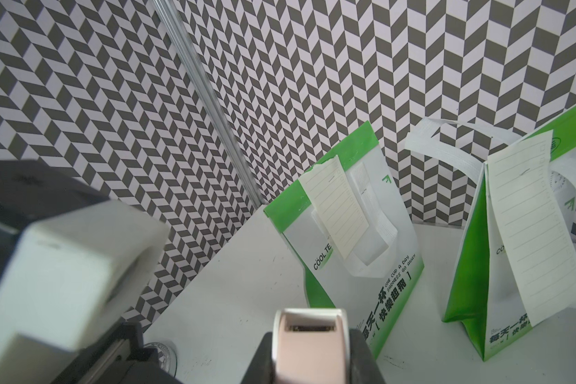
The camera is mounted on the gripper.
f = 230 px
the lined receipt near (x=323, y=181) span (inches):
4.3
